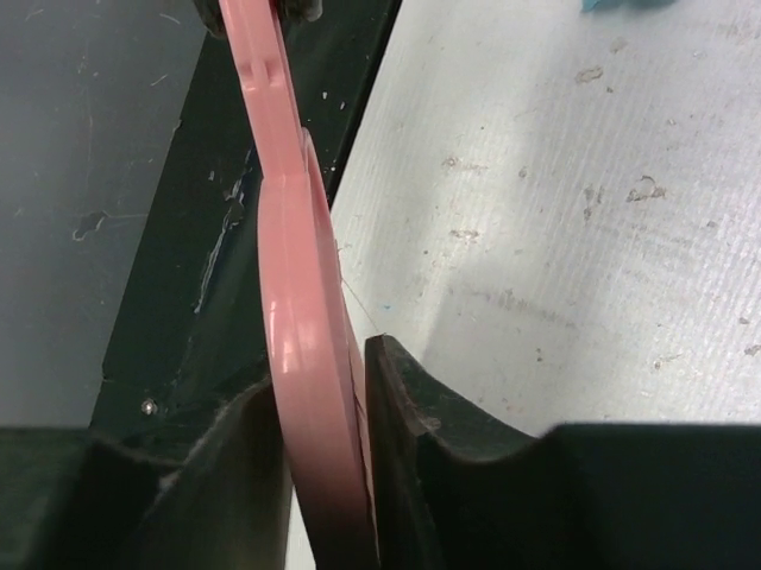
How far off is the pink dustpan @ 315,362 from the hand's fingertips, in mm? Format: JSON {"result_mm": 65}
